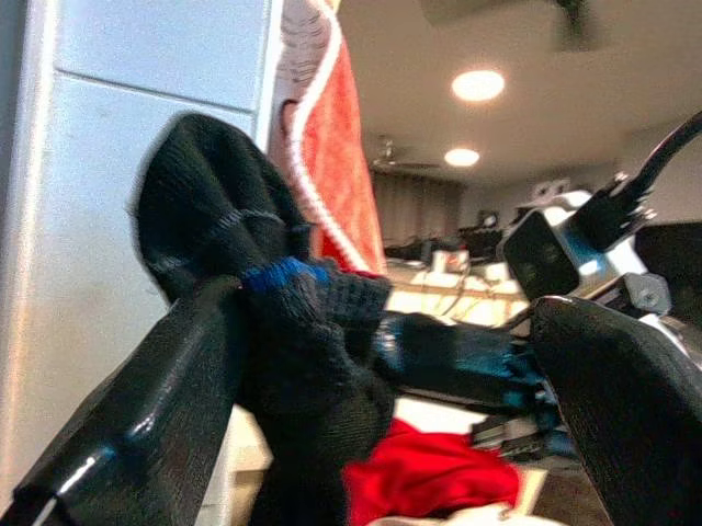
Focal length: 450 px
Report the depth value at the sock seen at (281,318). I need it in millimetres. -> 86 millimetres.
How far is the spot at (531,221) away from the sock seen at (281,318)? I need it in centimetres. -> 15.0 centimetres.
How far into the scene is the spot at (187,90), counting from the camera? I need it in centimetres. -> 35.8 centimetres.
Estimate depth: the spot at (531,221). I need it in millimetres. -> 200 millimetres.
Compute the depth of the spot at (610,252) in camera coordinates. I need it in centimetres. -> 17.8 centimetres.
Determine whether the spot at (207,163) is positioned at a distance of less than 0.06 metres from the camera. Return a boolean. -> False
